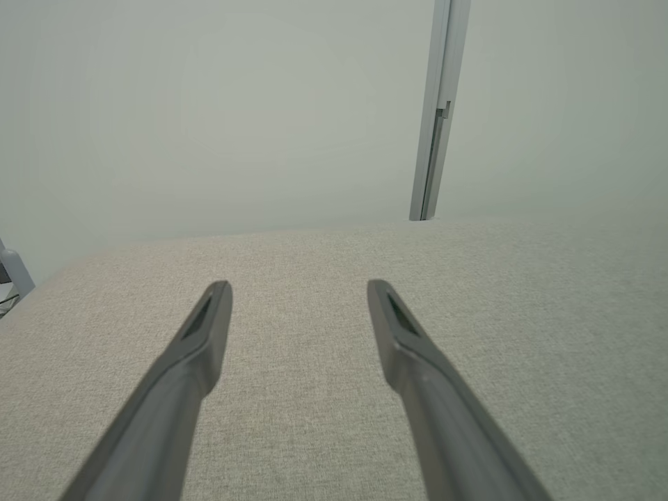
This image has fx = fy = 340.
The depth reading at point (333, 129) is 0.731 m.
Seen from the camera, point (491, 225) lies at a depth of 0.506 m.
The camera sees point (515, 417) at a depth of 0.229 m.
